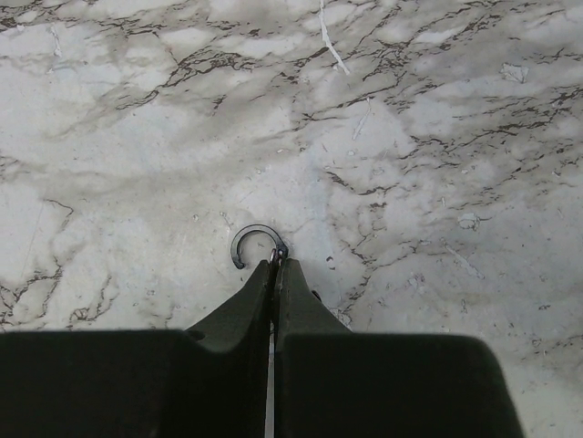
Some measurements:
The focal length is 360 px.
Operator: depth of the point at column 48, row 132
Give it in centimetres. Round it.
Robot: 17 cm.
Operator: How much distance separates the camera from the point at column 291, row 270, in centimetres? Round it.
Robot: 13 cm.
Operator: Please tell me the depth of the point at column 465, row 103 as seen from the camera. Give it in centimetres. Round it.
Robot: 15 cm.
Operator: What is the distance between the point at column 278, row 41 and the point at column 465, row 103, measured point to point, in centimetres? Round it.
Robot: 9 cm.
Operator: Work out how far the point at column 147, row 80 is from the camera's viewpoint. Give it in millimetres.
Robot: 164 mm.
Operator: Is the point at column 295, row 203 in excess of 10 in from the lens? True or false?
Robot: False.
